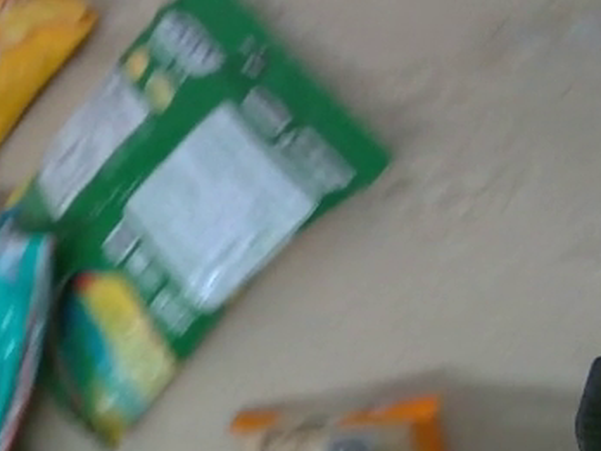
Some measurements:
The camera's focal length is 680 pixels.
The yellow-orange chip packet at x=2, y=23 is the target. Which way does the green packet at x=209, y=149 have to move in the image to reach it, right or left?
left
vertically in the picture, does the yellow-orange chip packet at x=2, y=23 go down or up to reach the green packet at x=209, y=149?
down
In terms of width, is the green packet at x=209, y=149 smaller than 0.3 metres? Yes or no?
Yes
